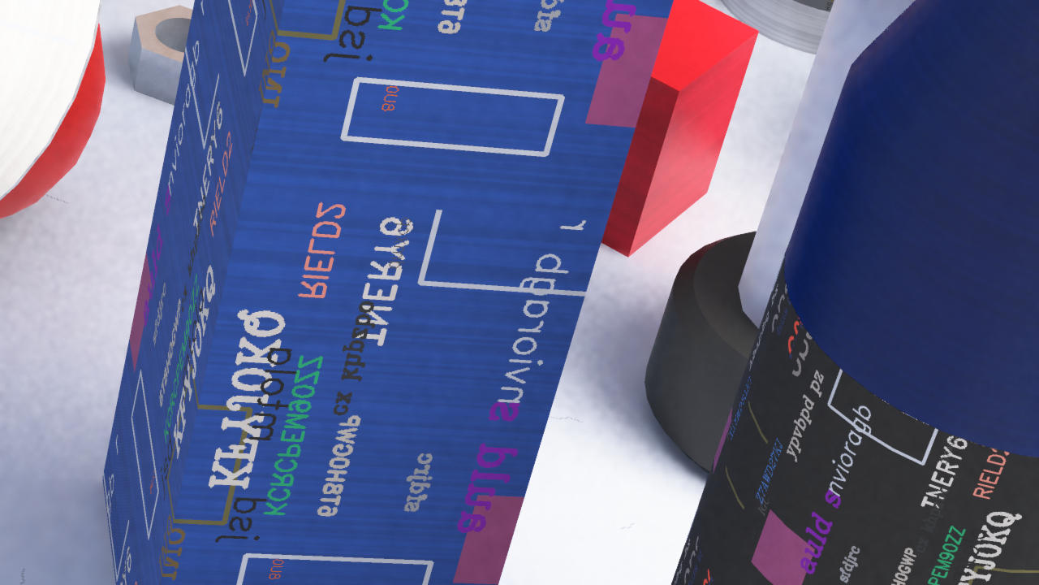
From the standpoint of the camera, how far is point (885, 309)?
496 mm

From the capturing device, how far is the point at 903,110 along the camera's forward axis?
490 millimetres

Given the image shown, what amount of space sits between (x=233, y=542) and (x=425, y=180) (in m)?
0.091

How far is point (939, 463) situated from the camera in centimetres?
50.3

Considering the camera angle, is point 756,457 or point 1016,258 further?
point 756,457

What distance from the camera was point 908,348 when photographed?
1.626 feet

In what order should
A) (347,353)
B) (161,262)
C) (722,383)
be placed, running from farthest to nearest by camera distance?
(722,383), (161,262), (347,353)

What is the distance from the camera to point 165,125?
78.8 cm

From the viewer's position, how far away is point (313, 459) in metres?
0.582

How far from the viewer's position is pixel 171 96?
0.795 meters

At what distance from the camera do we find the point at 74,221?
746mm

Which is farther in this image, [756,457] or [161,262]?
[161,262]

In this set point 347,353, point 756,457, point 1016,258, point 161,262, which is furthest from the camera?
point 161,262

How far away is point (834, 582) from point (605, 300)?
254 mm

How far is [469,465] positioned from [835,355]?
10.7 centimetres

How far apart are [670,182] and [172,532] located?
0.239 meters

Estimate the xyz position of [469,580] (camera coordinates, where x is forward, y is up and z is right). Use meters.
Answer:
(0.610, -0.058, -0.010)

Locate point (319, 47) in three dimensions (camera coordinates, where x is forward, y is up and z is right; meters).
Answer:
(0.524, 0.042, -0.034)

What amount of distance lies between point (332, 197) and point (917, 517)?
119mm

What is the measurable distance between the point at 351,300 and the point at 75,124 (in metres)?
0.170

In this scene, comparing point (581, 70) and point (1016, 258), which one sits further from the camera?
point (581, 70)

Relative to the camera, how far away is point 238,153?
548 millimetres

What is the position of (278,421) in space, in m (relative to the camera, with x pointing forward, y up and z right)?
(0.575, -0.024, -0.046)
